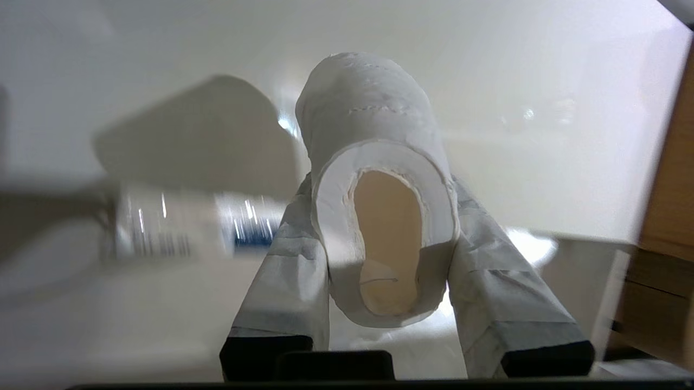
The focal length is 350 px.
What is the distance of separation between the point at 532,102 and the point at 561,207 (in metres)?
0.151

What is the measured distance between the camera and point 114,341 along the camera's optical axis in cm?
41.6

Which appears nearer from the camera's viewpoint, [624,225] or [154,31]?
[154,31]

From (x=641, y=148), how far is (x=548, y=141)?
212mm

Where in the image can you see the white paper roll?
[379,179]

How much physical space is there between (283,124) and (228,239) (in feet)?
0.654

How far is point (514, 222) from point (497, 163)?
83mm

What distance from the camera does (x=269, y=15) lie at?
0.253m

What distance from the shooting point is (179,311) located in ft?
1.452

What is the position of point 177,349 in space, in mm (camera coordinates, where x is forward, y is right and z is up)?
(450, -218, -194)

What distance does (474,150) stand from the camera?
0.366 meters

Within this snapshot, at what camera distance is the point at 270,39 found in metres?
0.256

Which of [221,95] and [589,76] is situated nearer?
[221,95]

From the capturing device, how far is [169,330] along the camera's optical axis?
1.449 feet

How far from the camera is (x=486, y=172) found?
380 mm

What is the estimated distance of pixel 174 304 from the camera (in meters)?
0.438

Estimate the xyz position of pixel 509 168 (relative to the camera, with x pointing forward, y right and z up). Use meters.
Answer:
(0.396, 0.184, 0.035)
